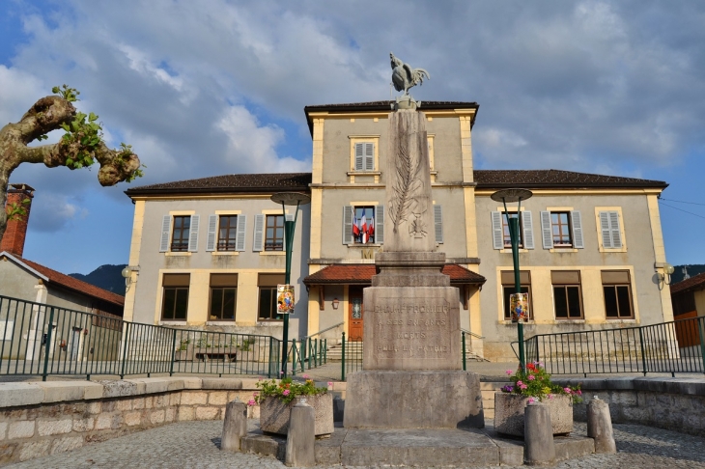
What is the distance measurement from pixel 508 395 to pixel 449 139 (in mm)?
18827

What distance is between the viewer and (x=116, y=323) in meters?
8.81

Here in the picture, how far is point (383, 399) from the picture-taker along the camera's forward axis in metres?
6.95

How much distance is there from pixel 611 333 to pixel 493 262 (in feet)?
18.7

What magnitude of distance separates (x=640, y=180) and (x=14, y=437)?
81.5ft

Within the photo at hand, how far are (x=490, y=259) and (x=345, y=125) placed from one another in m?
8.91

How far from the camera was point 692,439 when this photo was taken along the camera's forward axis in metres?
7.03

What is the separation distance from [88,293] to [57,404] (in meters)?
21.3

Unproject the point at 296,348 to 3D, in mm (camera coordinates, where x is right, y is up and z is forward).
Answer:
(-1401, -2838, 13078)

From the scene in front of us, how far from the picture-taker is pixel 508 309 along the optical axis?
22.6m

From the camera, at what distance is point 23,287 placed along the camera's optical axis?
22.9 meters

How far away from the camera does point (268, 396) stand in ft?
21.4

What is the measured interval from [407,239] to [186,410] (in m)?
5.06

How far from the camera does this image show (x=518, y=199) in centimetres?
1279

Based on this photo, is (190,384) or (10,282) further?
(10,282)

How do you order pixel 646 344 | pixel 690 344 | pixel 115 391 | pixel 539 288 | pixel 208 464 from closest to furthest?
pixel 208 464, pixel 115 391, pixel 690 344, pixel 646 344, pixel 539 288

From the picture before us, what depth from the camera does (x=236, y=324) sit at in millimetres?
23109

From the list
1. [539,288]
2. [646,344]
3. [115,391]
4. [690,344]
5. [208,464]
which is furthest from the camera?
[539,288]

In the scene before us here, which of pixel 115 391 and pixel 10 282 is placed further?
pixel 10 282

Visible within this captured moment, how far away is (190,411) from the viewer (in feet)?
31.0

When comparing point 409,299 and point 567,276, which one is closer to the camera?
point 409,299

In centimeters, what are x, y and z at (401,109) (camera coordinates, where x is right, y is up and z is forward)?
(82, 210, 885)

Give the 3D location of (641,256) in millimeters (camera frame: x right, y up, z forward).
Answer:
(12632, -949, 23031)
